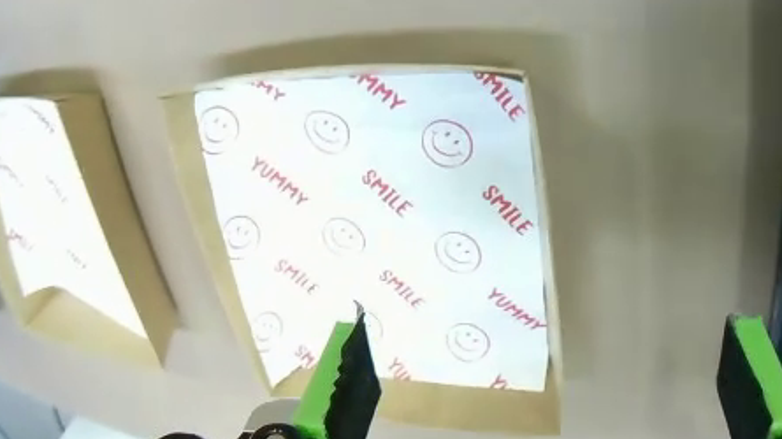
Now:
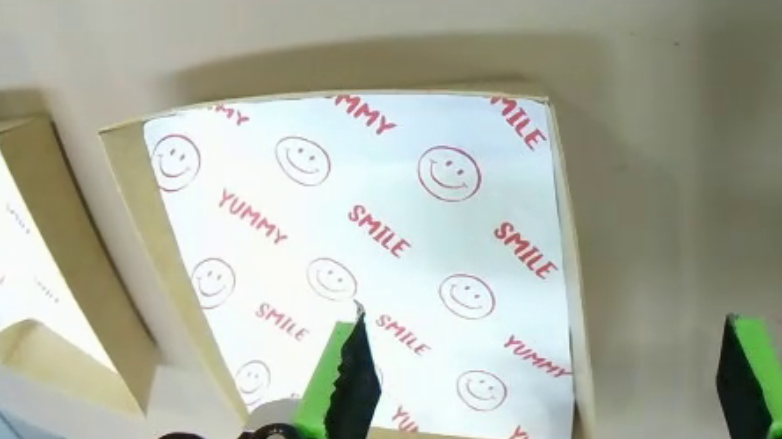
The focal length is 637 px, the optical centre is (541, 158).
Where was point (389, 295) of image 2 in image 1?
[392, 251]
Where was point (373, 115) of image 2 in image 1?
[388, 92]
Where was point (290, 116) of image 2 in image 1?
[319, 93]
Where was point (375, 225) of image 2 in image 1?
[384, 188]
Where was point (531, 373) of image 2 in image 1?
[511, 325]
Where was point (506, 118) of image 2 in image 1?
[494, 96]
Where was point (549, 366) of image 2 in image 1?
[526, 318]
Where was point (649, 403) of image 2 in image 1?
[612, 356]
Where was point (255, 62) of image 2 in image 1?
[292, 48]
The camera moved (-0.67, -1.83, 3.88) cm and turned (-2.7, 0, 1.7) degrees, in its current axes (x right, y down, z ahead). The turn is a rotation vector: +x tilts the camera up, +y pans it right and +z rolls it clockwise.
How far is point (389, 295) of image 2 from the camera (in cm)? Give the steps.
Same point in image 1: (392, 251)
Lens distortion: small
With the camera's turn undone = (392, 251) rotated by (2.7, 0, -1.7) degrees = (395, 225)
Disparity in y = 225 - 295 = -70 px
Pixels from centre = 225 - 158 = 67 px
Depth = (focal length * move down - pixels from centre * move ahead) / disparity = (637 * (-1.83) - 67 * 3.88) / (-70) = (-1165.71 - 259.96) / (-70) = -1425.67 / (-70) = 20.4 cm
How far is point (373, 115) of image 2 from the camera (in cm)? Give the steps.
Same point in image 1: (388, 92)
Lens distortion: small
With the camera's turn undone = (388, 92) rotated by (2.7, 0, -1.7) degrees = (385, 66)
Disparity in y = 66 - 115 = -49 px
Pixels from centre = 66 - 158 = -92 px
Depth = (focal length * move down - pixels from centre * move ahead) / disparity = (637 * (-1.83) - (-92) * 3.88) / (-49) = (-1165.71 - (-356.96)) / (-49) = -808.75 / (-49) = 16.5 cm
